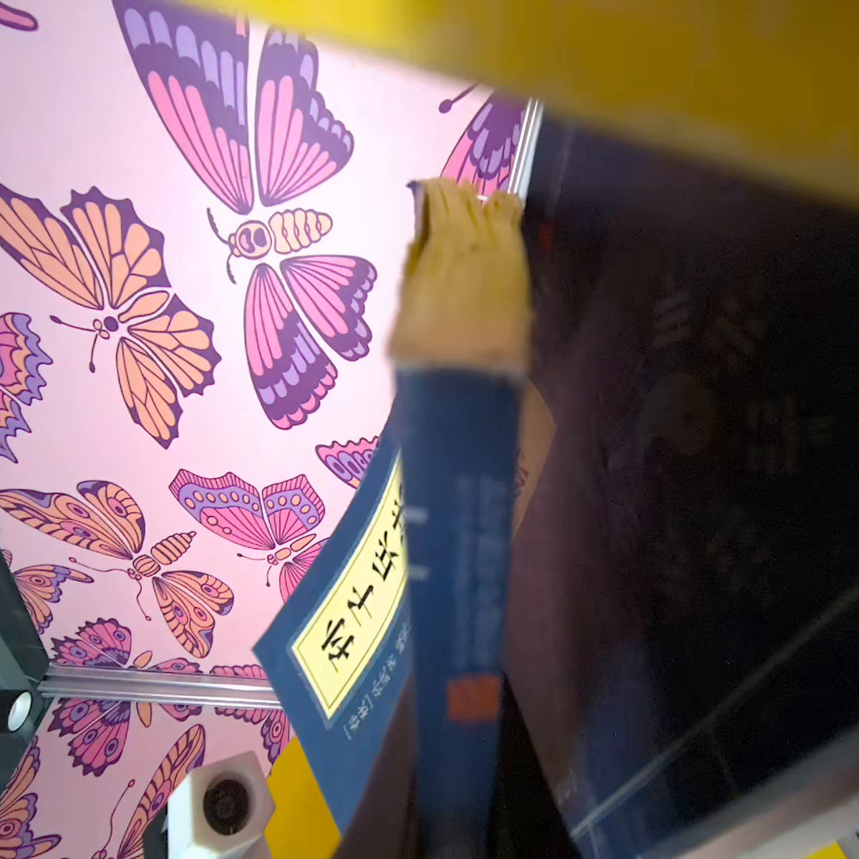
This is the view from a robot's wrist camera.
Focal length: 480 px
sideways alignment to the yellow title label near (343, 633) (cm): left 3.8
the yellow title label near (343, 633) forward separation from the fingertips along the gripper's axis (cm): 5.2
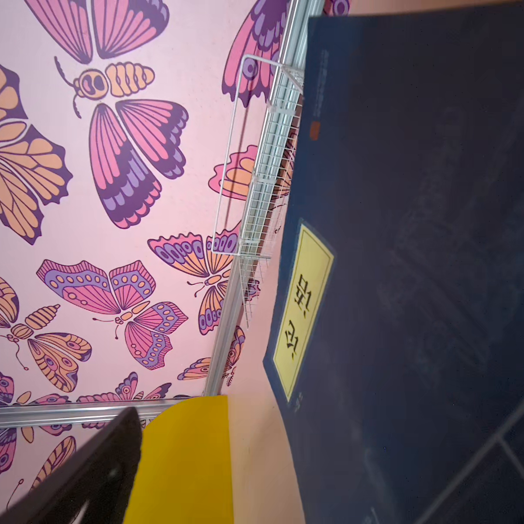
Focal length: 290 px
sideways alignment to the yellow title label near (314, 257) (cm): right 1.2
the yellow title label near (314, 257) forward separation from the fingertips along the gripper's axis (cm): 6.3
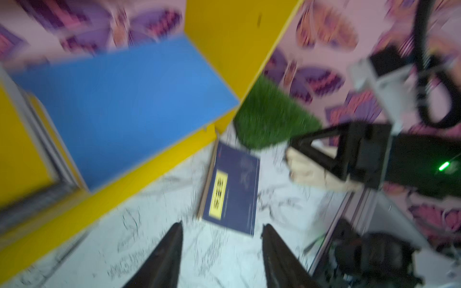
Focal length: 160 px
sideways alignment to the blue board near (127, 101) (cm): left 15.3
the blue board near (127, 101) forward separation from the fingertips along the gripper's axis (cm): 19.6
